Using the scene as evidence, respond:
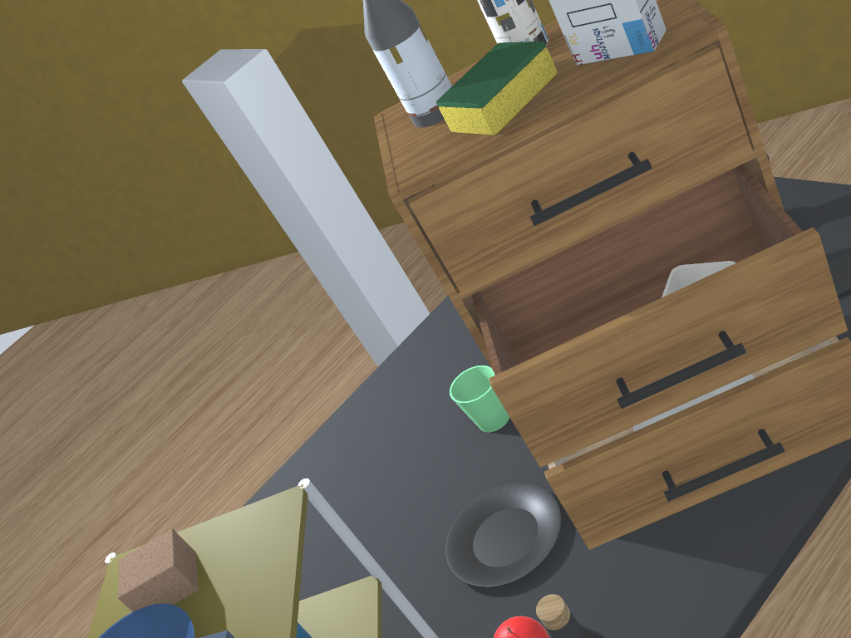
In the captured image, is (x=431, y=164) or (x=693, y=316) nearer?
(x=693, y=316)

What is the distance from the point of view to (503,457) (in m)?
1.504

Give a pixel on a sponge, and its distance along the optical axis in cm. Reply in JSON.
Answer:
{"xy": [497, 87], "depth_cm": 98.5}

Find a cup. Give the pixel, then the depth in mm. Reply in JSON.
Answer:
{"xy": [484, 406], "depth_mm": 1512}

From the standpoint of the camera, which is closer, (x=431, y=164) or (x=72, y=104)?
(x=431, y=164)

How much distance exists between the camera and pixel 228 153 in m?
4.134

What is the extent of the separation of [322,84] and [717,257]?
2.879 metres

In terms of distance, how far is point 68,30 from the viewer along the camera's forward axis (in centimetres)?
388.4

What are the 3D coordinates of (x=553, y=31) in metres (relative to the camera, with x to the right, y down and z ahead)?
(0.145, -0.326, 1.120)

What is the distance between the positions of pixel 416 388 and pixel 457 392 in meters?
0.183

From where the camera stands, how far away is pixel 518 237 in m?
1.038

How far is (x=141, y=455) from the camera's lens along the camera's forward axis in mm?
3780

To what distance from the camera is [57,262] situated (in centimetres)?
483.1

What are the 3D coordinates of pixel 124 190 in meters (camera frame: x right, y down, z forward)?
(-1.347, -0.574, 4.407)

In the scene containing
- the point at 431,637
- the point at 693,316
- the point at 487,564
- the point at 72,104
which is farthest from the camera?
the point at 72,104

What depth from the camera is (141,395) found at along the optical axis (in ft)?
13.544

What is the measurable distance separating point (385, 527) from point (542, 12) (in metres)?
2.397

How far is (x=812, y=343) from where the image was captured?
981 mm

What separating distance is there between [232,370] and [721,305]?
3187mm
